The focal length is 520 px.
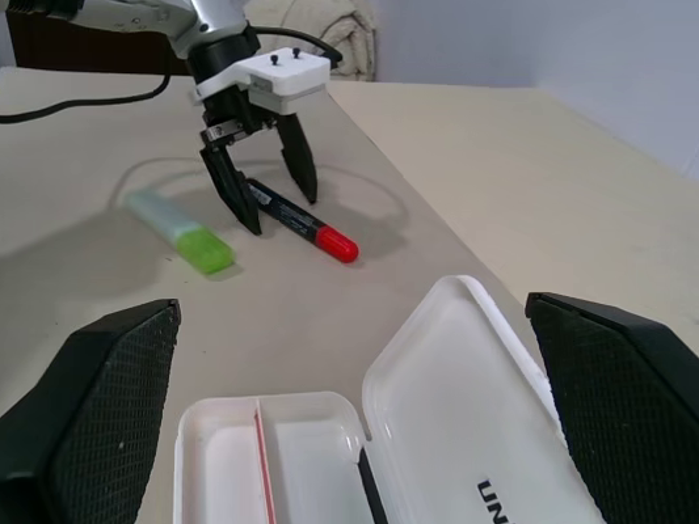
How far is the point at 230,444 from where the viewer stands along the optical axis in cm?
25.4

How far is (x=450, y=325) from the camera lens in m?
0.214

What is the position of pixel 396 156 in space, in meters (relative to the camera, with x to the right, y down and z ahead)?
(0.051, -0.116, 0.581)

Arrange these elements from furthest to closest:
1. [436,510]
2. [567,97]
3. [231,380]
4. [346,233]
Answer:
[567,97] > [346,233] > [231,380] > [436,510]

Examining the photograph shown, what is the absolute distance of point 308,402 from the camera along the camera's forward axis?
27.7cm

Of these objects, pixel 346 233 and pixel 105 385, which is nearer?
pixel 105 385

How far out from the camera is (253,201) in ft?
1.302

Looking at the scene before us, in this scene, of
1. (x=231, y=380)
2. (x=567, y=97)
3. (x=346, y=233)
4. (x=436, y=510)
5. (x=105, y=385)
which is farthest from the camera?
(x=567, y=97)

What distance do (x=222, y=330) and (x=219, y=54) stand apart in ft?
0.616

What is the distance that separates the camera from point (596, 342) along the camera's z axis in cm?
8.1

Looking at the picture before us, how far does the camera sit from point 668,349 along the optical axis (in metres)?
0.073

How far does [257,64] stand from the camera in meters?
0.335

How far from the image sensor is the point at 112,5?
318mm

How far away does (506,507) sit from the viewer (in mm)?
170

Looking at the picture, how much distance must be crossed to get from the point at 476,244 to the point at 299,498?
287 millimetres

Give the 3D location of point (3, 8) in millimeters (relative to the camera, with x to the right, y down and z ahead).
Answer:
(-203, -150, 293)

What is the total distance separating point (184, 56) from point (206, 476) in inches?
11.19

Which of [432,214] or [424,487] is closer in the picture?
[424,487]

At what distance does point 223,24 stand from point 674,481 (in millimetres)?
359

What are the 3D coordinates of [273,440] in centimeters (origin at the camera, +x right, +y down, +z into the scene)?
(-3.9, 9.2, 25.9)

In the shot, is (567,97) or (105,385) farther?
(567,97)

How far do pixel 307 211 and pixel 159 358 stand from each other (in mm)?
366

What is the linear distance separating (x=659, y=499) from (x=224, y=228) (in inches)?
14.52
